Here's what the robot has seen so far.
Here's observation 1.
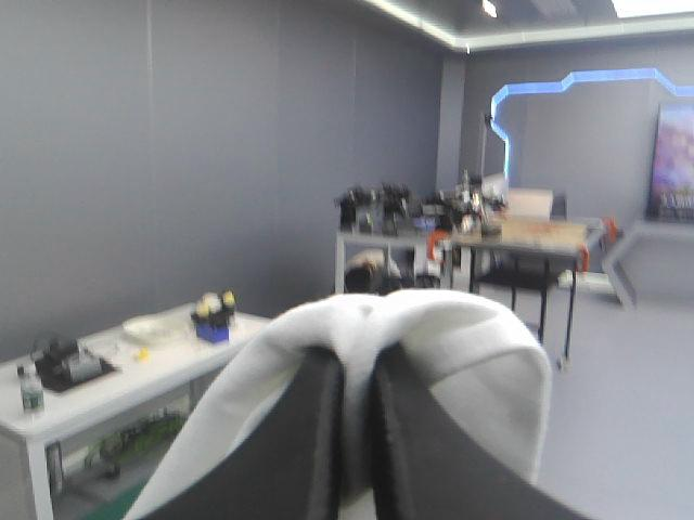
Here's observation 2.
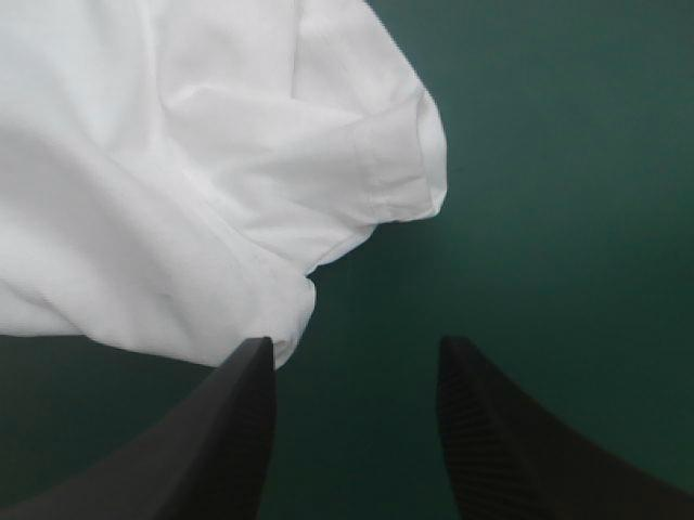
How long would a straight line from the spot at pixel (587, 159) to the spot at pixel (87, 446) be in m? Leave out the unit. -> 0.240
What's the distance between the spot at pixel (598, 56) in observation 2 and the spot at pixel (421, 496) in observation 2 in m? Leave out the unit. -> 0.198
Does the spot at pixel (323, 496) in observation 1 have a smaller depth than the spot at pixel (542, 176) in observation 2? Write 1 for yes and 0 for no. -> 1
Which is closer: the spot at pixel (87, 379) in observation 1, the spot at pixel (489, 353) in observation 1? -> spot at pixel (489, 353) in observation 1
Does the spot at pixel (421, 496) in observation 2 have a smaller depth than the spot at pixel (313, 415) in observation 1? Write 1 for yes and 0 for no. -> 0
